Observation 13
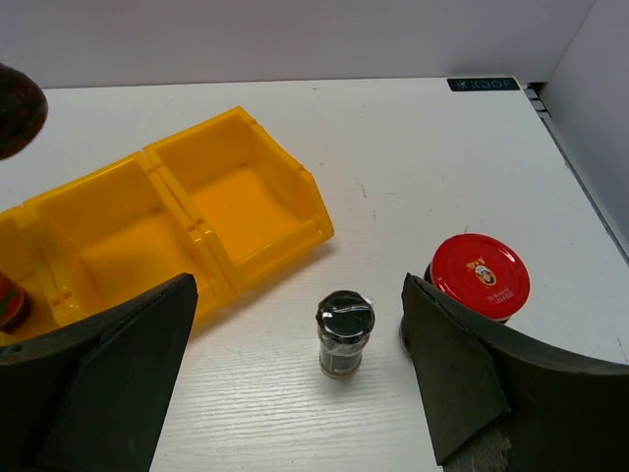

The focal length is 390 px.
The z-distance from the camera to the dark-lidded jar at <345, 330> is 10.6 inches.
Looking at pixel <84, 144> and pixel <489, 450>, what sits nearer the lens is pixel <489, 450>.
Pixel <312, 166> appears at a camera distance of 19.5 inches.
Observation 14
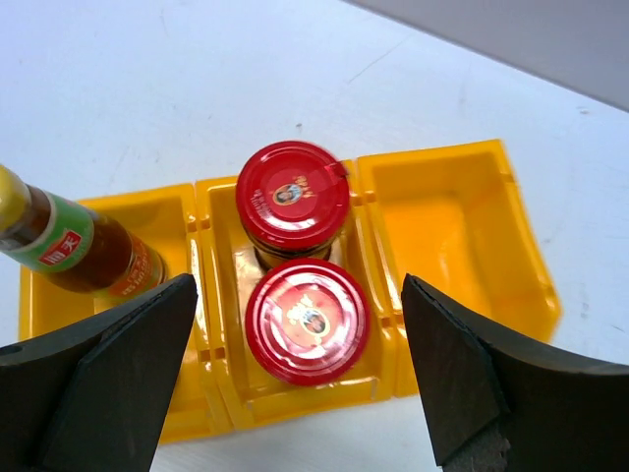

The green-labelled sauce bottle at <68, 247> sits 7.8 inches from the camera.
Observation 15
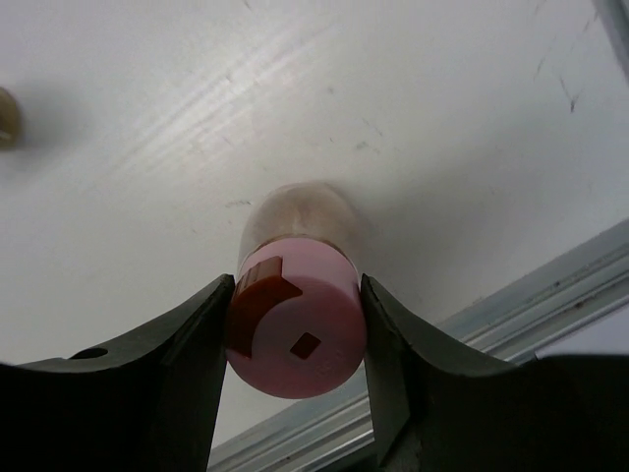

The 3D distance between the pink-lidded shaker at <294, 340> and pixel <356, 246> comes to 5.1 inches.
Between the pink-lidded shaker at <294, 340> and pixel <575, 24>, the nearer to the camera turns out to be the pink-lidded shaker at <294, 340>.
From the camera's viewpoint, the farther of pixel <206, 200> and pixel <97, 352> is pixel <206, 200>.
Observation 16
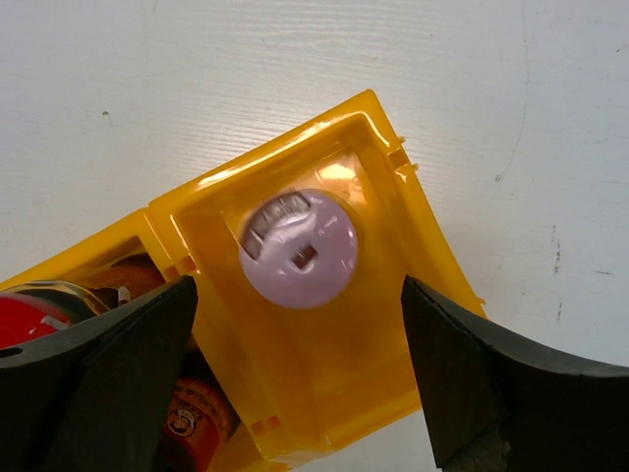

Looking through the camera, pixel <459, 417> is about 3.5 inches away.
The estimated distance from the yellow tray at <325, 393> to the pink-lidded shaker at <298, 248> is 6.0 inches.
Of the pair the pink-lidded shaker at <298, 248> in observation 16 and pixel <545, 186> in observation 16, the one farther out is pixel <545, 186> in observation 16.
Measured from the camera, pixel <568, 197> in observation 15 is 9.1 inches away.
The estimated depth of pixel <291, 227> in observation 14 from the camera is 8.3 inches.
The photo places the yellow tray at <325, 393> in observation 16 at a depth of 10.3 inches.
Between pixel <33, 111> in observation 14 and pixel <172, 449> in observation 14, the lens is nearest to pixel <172, 449> in observation 14.
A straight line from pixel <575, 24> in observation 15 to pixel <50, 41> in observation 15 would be 11.4 inches long.
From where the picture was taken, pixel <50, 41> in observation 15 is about 8.4 inches away.
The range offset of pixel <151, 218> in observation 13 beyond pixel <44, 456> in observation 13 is 14.7 inches.
